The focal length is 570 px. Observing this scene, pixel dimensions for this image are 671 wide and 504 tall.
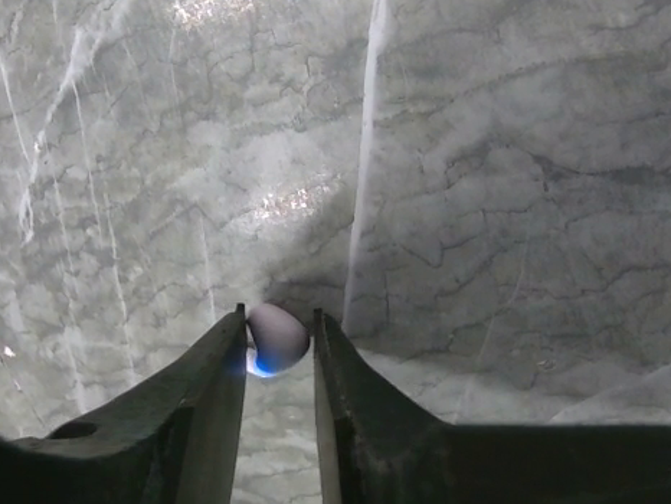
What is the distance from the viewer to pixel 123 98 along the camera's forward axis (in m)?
0.14

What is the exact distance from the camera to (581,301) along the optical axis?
122mm

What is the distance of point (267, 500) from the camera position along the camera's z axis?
0.660 feet

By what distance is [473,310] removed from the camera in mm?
132

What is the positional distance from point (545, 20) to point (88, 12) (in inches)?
4.00

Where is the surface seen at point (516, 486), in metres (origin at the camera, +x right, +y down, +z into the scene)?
(0.010, 0.013, 0.032)

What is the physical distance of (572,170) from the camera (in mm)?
110

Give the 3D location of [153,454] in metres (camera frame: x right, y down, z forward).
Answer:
(-0.020, 0.023, 0.062)

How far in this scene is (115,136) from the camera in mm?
146

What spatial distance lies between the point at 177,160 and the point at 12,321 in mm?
118

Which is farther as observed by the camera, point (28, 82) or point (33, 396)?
point (33, 396)

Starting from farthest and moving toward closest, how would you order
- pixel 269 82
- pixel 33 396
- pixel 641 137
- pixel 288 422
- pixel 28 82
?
pixel 33 396, pixel 288 422, pixel 28 82, pixel 269 82, pixel 641 137

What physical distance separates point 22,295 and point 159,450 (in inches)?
6.40

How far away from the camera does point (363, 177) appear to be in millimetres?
126

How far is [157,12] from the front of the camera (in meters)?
0.12

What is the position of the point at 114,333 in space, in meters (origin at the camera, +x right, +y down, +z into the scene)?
(-0.075, 0.028, 0.188)

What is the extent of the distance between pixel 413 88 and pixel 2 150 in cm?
12.8

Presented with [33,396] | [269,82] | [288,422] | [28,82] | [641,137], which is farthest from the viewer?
[33,396]

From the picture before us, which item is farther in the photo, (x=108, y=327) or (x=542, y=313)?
(x=108, y=327)

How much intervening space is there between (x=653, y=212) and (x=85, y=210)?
14.5 centimetres

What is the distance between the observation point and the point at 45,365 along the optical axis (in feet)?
0.71

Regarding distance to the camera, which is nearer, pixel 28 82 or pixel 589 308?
pixel 589 308
